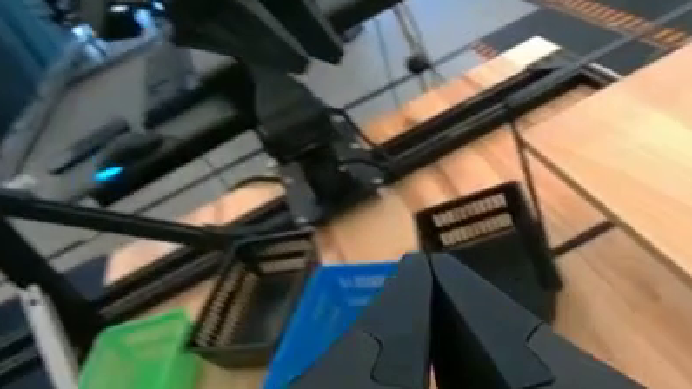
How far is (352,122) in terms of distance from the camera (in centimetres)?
83.1

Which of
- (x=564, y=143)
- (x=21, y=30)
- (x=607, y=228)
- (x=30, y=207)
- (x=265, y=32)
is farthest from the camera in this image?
(x=21, y=30)

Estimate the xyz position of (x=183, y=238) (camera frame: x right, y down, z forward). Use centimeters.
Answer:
(-20.3, 5.6, 72.6)

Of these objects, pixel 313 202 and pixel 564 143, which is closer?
pixel 564 143

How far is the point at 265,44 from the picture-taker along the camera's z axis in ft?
1.063

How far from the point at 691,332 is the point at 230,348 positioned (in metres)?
0.411

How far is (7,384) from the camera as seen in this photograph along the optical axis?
2.487 feet

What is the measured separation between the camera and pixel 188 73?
46.11 inches

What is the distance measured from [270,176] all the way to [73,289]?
0.312m

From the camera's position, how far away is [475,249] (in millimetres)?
588

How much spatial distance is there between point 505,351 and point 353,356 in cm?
1.8

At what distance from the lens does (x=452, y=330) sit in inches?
3.27

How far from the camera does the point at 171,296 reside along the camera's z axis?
75.2cm

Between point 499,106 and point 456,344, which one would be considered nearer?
point 456,344

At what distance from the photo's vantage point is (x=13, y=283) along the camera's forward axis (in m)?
0.688

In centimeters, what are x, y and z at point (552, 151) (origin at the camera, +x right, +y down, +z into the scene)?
(16.0, -3.3, 42.7)

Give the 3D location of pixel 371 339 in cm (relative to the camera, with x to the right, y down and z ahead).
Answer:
(0.3, 1.8, 7.0)

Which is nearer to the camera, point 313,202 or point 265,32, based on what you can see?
point 265,32

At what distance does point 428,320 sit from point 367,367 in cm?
1.6

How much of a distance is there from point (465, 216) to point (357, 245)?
144 mm

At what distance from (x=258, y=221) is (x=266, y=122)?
6.62 inches

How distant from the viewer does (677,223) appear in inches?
12.89

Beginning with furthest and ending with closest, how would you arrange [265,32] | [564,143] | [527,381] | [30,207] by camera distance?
1. [30,207]
2. [564,143]
3. [265,32]
4. [527,381]
